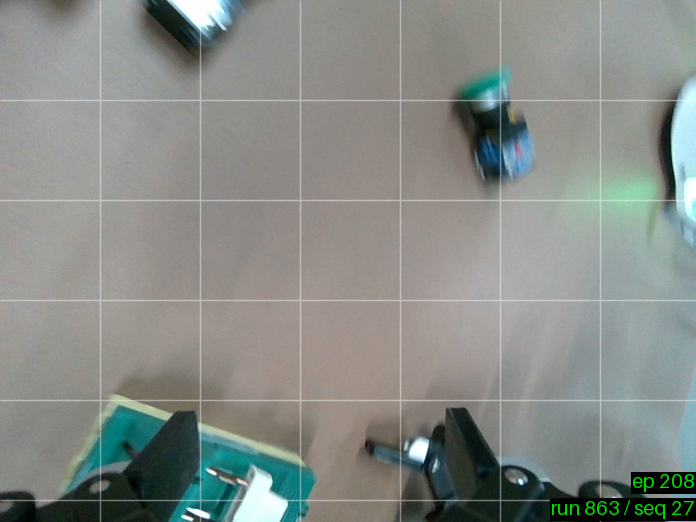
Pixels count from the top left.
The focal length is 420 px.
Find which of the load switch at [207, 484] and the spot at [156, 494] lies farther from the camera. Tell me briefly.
The load switch at [207, 484] is the more distant one.
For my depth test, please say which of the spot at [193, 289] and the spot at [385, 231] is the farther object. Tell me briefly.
The spot at [385, 231] is deeper.
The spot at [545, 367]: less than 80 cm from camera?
Yes
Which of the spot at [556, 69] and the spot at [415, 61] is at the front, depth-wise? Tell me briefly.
The spot at [415, 61] is closer to the camera.
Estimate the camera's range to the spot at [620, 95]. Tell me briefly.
Its depth is about 43.1 cm.
